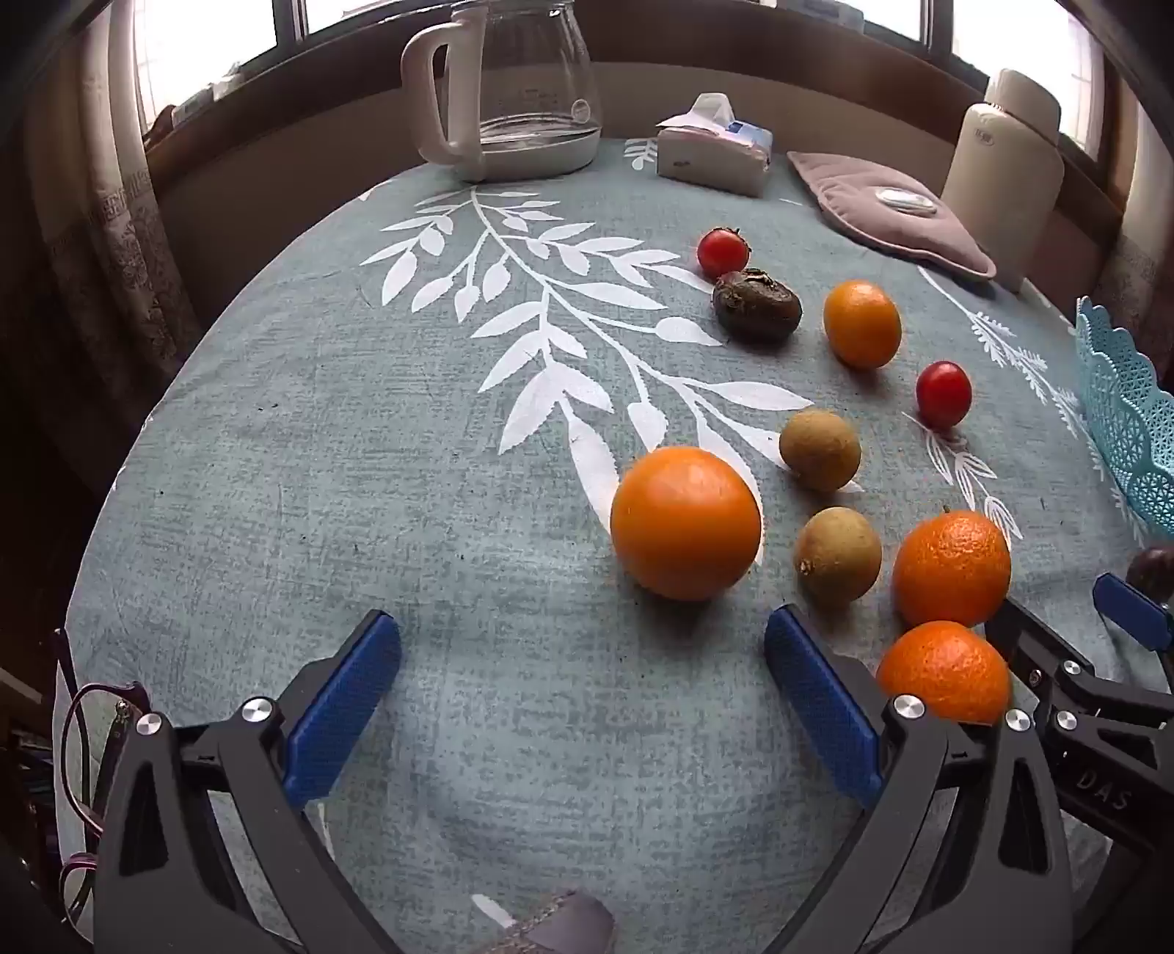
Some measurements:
Could you tell me whether the large orange near <687, 525> would fit into a gap 5.6 centimeters wide? Return JSON.
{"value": true}

Between the dark brown fruit near <756, 306> and the large orange near <687, 525>, which is at greater depth? Return JSON.
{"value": "dark brown fruit"}

